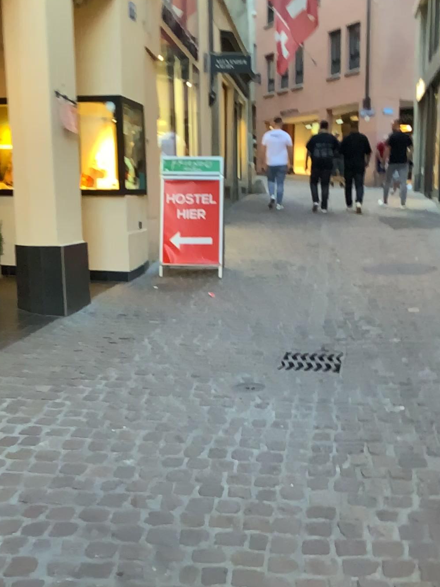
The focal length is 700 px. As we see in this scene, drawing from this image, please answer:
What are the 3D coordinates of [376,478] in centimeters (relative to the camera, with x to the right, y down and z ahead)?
(59, 70, 267)

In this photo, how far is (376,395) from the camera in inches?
139

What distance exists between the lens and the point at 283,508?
2497 millimetres

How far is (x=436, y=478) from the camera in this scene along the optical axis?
8.62 feet

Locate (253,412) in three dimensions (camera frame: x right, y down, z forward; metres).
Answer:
(0.16, 0.57, 3.39)

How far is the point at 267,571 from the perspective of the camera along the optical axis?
2.13 meters

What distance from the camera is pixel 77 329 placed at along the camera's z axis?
4927 millimetres

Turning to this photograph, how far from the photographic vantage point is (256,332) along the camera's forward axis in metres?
4.83

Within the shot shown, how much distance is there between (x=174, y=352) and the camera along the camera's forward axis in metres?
4.37

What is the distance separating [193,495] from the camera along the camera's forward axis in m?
2.60

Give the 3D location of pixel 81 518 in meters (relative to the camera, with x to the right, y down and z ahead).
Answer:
(-0.48, 0.77, 2.43)

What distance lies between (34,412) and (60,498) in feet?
2.92

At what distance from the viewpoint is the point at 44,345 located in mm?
4493
